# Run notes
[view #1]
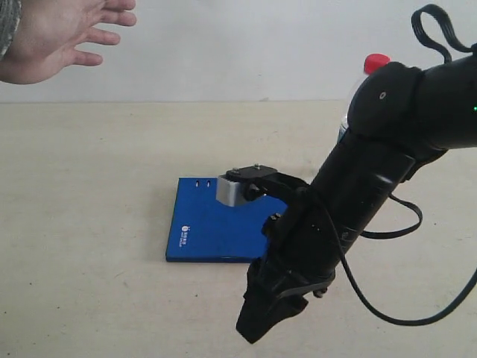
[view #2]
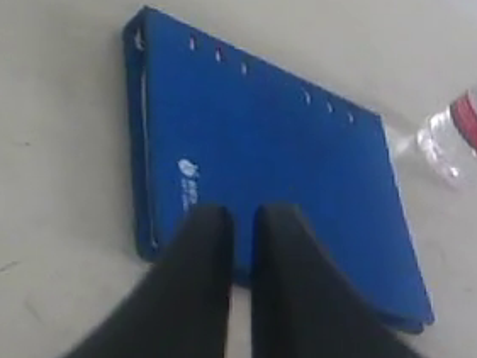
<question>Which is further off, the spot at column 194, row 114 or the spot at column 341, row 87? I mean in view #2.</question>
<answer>The spot at column 341, row 87</answer>
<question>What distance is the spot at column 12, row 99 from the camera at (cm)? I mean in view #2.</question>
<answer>38.1 cm</answer>
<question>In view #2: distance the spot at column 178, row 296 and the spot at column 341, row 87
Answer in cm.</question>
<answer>52.8 cm</answer>
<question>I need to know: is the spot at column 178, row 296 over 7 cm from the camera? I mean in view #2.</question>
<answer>Yep</answer>
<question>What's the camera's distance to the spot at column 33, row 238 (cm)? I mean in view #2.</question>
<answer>34.4 cm</answer>
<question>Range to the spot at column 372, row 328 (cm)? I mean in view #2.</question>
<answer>8.2 cm</answer>
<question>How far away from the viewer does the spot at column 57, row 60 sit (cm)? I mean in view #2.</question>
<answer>41.7 cm</answer>
